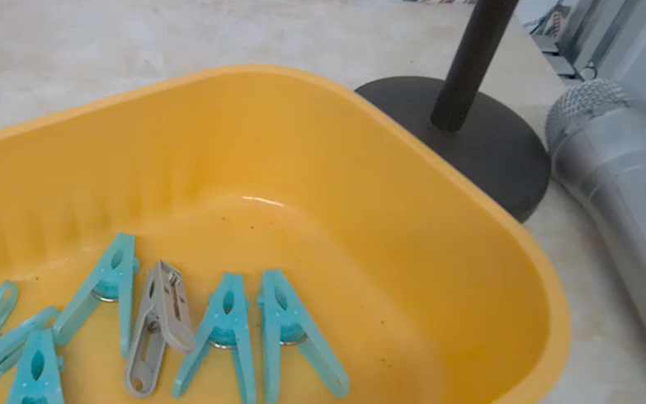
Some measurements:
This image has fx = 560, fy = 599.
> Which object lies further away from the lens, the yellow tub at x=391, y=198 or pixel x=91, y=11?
Pixel x=91, y=11 is deeper.
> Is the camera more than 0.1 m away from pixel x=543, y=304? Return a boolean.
True
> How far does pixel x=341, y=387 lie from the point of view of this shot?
20.8 cm from the camera.
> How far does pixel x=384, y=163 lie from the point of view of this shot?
Maybe 23.5 cm.
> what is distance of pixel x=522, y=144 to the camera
That's 32.9 cm.
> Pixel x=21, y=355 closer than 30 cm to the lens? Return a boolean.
True
